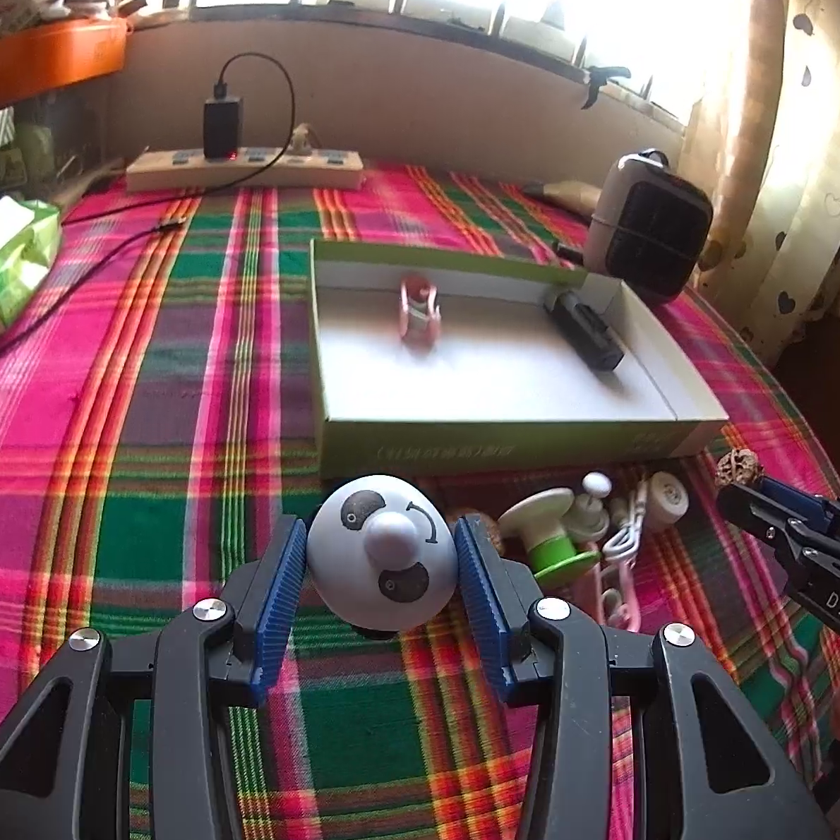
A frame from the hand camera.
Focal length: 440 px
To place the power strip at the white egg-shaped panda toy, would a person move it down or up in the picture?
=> down
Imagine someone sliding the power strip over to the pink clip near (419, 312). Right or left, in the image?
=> right
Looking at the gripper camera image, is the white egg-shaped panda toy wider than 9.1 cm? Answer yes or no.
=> no
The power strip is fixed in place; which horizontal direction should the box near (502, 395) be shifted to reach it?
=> left
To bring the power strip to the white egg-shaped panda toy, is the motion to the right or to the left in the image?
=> right
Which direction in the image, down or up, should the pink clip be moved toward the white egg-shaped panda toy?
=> down
